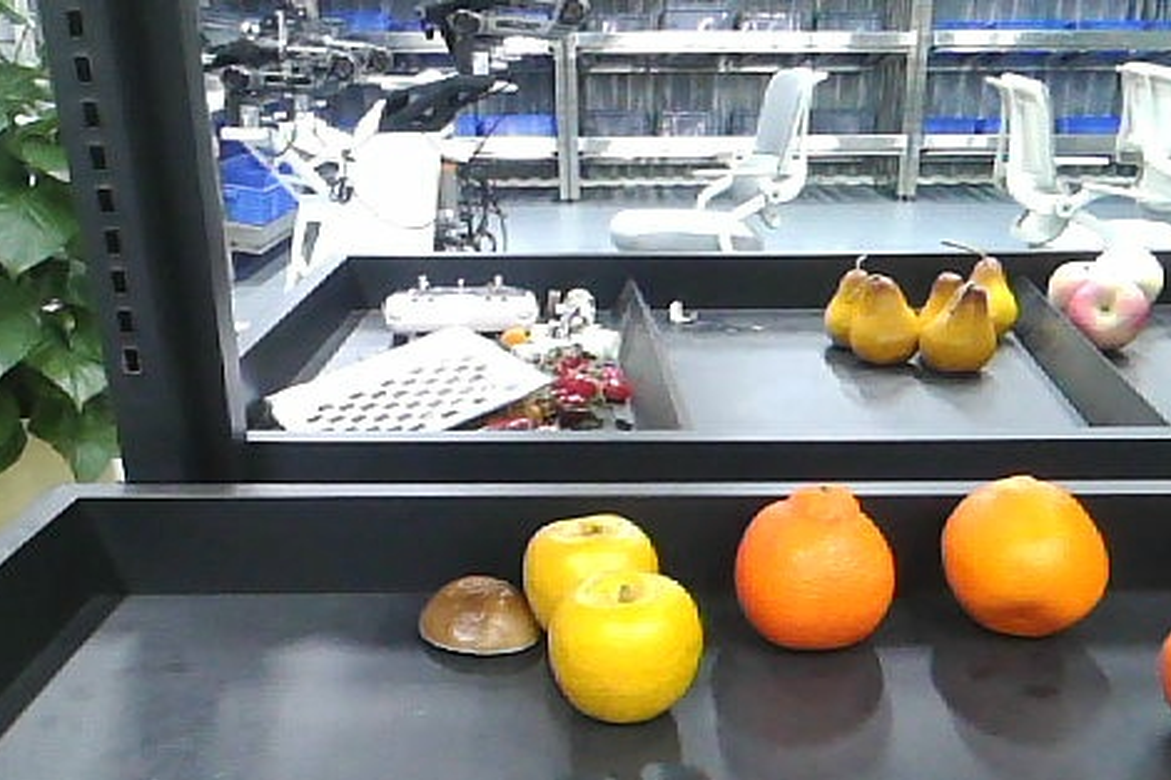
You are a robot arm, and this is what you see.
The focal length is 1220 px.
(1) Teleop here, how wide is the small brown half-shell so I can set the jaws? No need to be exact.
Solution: 7 cm
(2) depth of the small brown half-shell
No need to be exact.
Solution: 72 cm
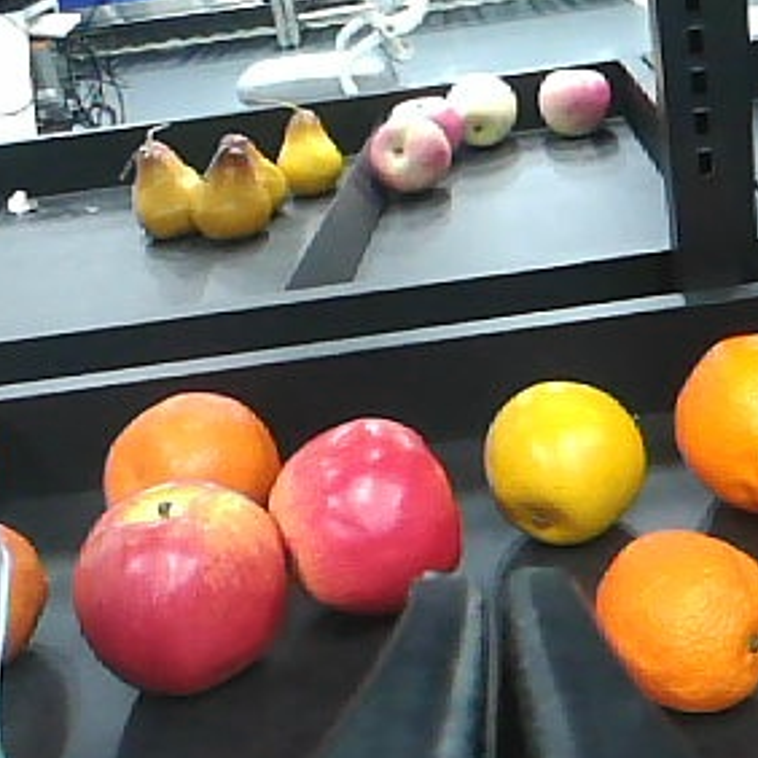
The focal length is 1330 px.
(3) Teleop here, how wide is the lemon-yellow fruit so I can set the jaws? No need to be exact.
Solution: 8 cm
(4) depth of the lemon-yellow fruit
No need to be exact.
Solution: 64 cm
